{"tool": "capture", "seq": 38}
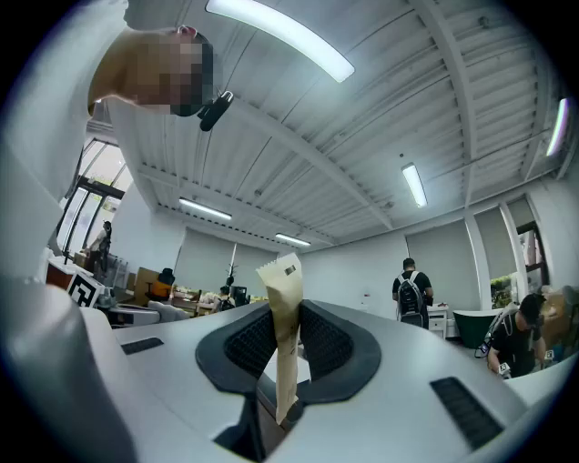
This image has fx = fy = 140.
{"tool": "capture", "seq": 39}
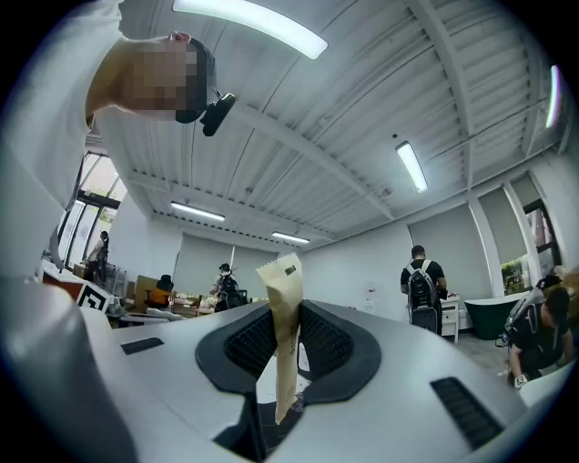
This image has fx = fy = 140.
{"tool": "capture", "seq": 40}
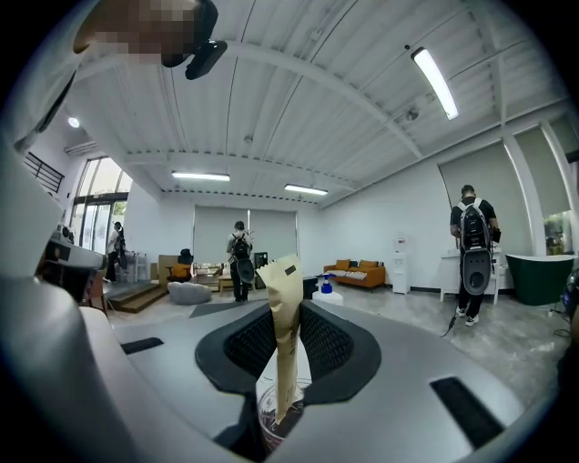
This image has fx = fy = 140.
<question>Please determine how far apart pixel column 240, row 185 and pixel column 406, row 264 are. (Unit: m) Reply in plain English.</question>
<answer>Approximately 4.33 meters.</answer>
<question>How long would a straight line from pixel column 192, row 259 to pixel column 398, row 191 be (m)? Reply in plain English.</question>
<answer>That's roughly 5.36 meters.</answer>
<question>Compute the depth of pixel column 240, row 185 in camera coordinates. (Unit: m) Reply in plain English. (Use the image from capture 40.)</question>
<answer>3.52 meters from the camera.</answer>
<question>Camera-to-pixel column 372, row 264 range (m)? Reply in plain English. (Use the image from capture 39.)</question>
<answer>About 3.16 meters.</answer>
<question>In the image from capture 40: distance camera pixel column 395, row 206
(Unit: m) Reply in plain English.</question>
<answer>Depth: 2.66 meters.</answer>
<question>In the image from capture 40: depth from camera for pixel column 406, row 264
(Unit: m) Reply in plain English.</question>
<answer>Somewhere near 2.21 meters.</answer>
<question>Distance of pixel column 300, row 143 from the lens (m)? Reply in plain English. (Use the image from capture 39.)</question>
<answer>1.43 meters.</answer>
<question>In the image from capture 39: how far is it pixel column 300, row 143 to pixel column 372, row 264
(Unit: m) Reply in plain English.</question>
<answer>It comes to 3.25 meters.</answer>
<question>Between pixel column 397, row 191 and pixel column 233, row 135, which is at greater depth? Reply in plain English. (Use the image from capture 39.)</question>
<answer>My answer is pixel column 397, row 191.</answer>
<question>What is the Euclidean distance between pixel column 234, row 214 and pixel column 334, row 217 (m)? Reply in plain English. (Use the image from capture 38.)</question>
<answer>Looks like 2.59 meters.</answer>
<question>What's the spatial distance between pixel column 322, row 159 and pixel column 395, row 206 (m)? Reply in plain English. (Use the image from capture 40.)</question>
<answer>Somewhere around 1.97 meters.</answer>
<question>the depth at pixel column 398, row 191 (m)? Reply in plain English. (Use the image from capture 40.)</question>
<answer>It's roughly 2.58 meters from the lens.</answer>
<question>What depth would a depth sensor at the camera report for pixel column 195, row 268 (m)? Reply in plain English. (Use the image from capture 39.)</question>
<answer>About 3.66 meters.</answer>
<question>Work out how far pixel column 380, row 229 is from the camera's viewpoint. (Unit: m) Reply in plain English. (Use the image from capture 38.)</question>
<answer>It's roughly 3.24 meters from the lens.</answer>
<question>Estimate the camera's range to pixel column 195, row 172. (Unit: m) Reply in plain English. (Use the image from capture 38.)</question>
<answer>Maybe 2.12 meters.</answer>
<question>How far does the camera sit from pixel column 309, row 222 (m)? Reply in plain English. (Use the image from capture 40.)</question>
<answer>Close to 5.07 meters.</answer>
